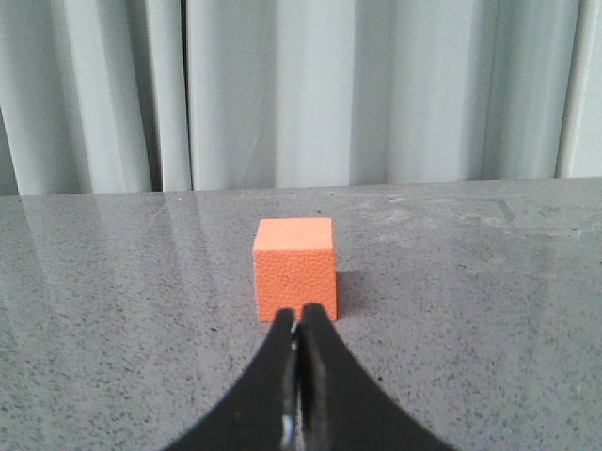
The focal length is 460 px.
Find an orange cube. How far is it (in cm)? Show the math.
Location: (293, 248)
Edge pixels: (255, 270), (335, 268)
Apparent size = √((335 − 255)² + (270 − 268)²) = 80 px
Actual size ≈ 5.7 cm
Depth = focal length × actual size ÷ apparent size = 460 × 5.7 ÷ 80 = 32.8 cm
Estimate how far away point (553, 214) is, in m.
0.529
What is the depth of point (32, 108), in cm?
65.6
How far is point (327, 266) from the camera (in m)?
0.327
